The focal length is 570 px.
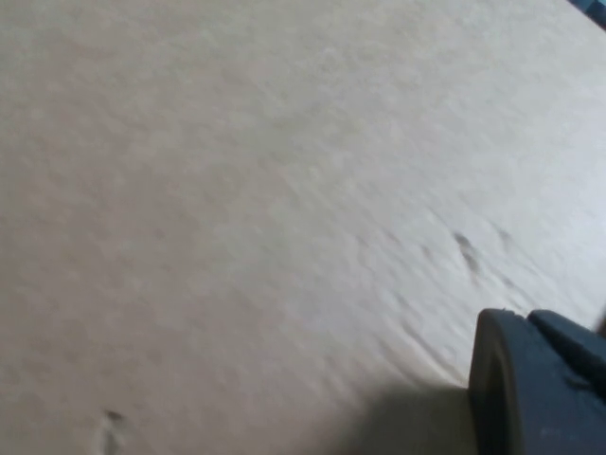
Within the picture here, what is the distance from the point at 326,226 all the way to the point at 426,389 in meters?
0.04

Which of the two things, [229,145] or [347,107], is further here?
[347,107]

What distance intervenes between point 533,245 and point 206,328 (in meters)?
0.09

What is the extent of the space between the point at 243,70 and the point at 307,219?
4.7 cm

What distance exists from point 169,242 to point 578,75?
6.56 inches

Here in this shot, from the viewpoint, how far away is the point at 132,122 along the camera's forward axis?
133 millimetres

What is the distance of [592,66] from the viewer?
215mm

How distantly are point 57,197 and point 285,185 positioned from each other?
0.05m

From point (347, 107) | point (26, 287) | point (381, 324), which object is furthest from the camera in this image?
point (347, 107)

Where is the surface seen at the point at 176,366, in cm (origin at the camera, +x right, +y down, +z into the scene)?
(-2.3, 2.5, 10.8)

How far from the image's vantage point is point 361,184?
0.15 metres

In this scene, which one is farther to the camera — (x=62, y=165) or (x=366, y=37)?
(x=366, y=37)

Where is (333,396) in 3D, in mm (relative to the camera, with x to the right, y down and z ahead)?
(7, 32, 116)

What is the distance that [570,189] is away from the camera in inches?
6.87

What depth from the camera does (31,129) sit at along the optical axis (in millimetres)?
123

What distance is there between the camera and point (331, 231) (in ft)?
0.45

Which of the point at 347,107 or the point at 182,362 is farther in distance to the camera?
the point at 347,107

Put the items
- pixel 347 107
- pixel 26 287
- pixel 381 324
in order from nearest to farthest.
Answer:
1. pixel 26 287
2. pixel 381 324
3. pixel 347 107

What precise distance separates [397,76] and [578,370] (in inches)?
4.32

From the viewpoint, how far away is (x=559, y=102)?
0.642 ft

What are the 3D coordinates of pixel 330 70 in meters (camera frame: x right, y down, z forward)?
(0.010, -0.047, 0.166)

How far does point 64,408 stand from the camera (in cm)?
9.8

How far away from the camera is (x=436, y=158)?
0.530 feet
